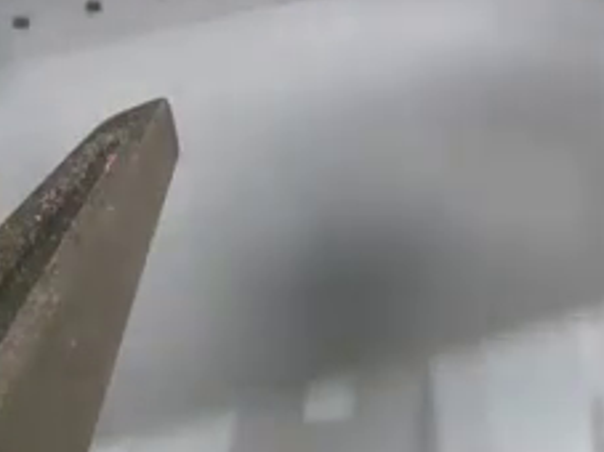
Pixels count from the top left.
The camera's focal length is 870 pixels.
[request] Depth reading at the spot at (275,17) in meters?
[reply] Around 0.319 m.
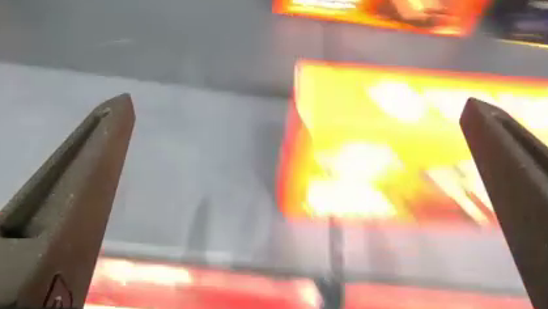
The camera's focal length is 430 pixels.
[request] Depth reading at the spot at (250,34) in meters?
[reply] Around 0.390 m.
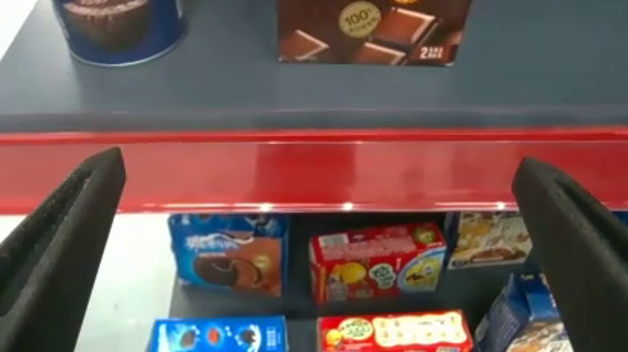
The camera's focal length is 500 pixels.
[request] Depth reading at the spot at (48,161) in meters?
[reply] Around 0.218 m.
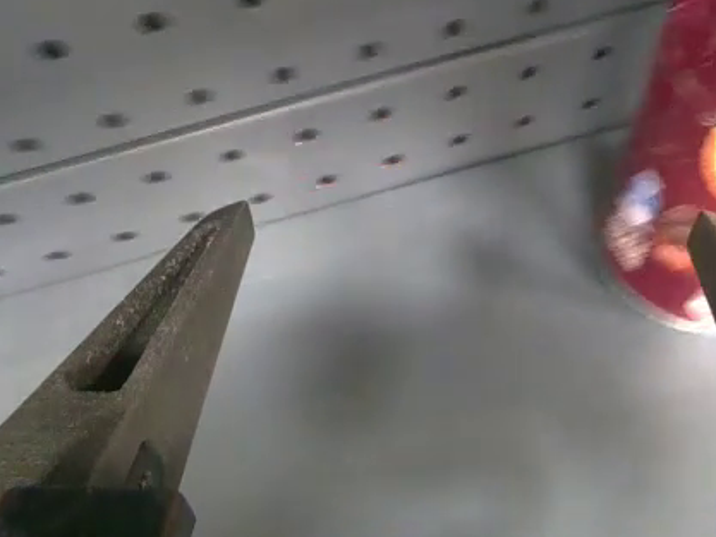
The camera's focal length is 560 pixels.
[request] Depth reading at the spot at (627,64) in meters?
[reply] Around 0.179 m.
